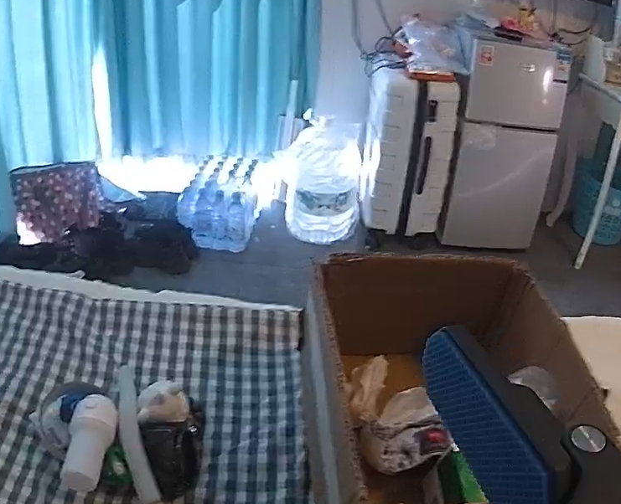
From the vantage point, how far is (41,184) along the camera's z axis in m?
1.657

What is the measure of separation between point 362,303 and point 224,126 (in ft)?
5.970

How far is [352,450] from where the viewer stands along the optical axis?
33.4cm

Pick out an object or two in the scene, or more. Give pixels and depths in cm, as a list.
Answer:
- open brown cardboard box [413, 291]: 53.6 cm
- floor [153, 170]: 223.9 cm

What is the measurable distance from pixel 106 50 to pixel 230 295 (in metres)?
1.203

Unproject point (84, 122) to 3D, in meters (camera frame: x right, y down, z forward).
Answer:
(-0.949, -0.538, 1.991)

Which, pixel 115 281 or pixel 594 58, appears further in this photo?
pixel 594 58

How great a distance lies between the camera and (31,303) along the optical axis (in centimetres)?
59.1

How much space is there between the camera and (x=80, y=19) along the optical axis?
1.772m

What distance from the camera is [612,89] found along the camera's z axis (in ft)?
5.549

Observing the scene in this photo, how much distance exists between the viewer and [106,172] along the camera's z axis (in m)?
2.154

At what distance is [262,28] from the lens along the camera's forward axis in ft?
6.537

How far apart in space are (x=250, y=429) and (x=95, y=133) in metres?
1.951

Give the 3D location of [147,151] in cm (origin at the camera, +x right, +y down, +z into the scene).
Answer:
(-74.8, -46.0, 227.0)

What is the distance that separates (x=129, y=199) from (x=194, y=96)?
0.558m

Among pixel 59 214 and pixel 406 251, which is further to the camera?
pixel 406 251

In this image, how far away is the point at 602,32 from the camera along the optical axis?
1.846 metres

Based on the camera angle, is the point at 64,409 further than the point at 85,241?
No
